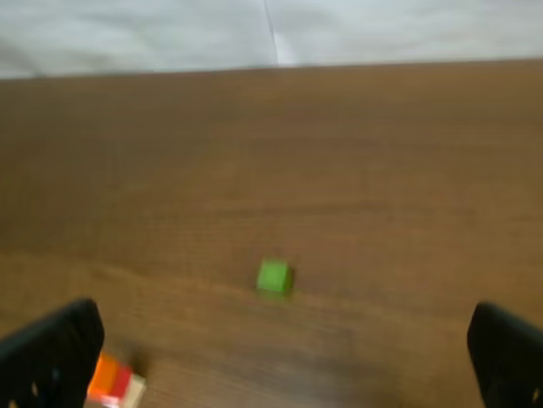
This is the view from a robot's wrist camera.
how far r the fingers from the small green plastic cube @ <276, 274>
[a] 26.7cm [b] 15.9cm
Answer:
a
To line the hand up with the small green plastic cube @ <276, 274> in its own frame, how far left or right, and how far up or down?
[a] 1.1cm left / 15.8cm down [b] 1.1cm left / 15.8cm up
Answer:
a
